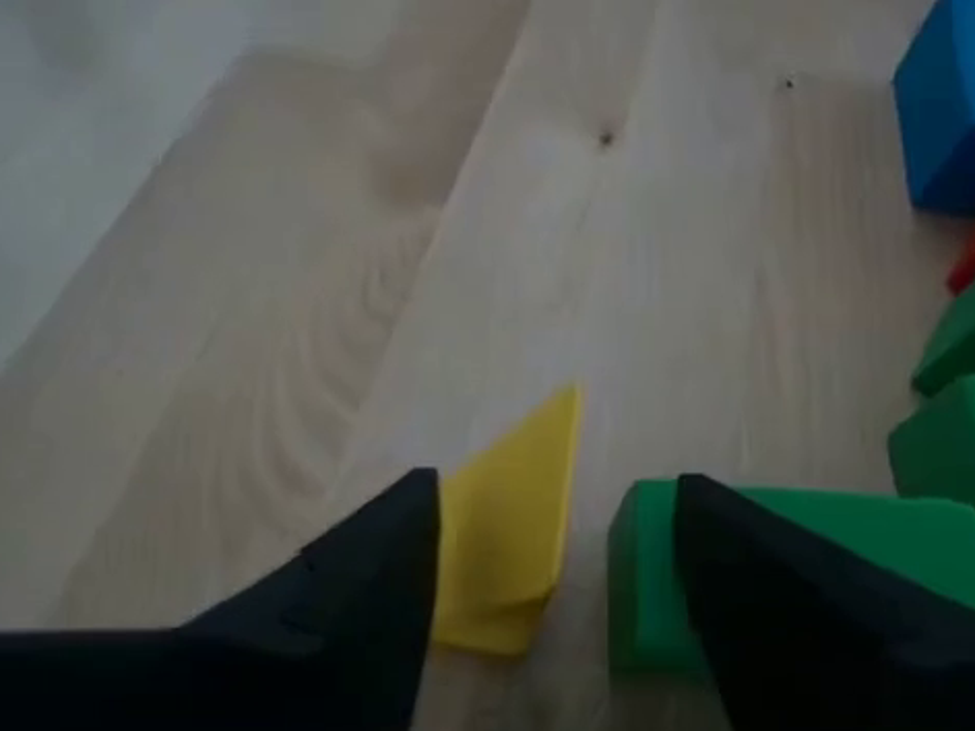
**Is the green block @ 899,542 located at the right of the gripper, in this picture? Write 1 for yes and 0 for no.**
1

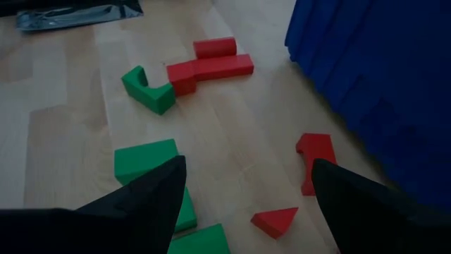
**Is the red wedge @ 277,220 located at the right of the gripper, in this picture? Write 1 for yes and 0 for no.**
1

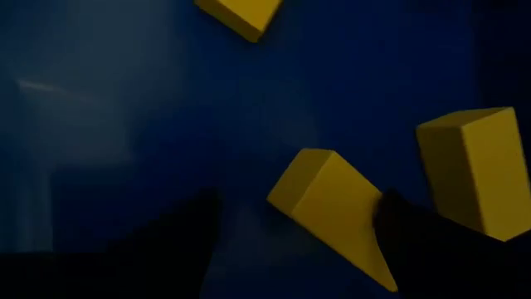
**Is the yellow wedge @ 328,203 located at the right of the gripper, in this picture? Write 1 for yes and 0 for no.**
1

